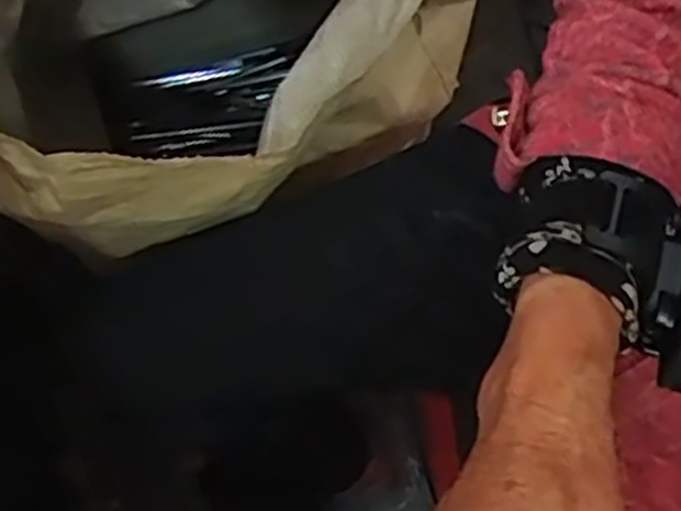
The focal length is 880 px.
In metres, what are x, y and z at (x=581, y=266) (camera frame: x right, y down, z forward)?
(0.082, 0.004, 0.291)

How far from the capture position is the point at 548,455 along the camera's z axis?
26.2 centimetres

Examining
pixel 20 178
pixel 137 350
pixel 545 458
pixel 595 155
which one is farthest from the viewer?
pixel 137 350

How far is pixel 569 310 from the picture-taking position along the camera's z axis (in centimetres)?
28.2

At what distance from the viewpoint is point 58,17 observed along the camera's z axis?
35.36 inches

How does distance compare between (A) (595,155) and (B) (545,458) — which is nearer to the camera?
(B) (545,458)

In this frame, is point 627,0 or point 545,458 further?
point 627,0

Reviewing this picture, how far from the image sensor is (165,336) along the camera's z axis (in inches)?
39.72

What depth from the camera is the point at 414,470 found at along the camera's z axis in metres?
1.021

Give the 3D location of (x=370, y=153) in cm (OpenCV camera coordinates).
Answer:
(2.5, -8.5, 72.6)

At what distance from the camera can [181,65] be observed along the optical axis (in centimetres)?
116.3

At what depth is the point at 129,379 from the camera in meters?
1.013

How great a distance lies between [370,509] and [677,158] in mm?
784

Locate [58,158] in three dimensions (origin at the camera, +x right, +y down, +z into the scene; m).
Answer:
(-0.152, -0.053, 0.490)

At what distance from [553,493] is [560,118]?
14.0 cm

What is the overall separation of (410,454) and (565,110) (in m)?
0.762

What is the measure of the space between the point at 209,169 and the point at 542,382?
295 millimetres

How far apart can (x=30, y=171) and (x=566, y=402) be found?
369 millimetres

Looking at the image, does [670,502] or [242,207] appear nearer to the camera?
[670,502]

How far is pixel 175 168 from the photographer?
51.4 cm

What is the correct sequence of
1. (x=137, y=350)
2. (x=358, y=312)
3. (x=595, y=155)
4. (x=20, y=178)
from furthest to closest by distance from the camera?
1. (x=137, y=350)
2. (x=20, y=178)
3. (x=358, y=312)
4. (x=595, y=155)

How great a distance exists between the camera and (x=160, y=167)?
1.673ft
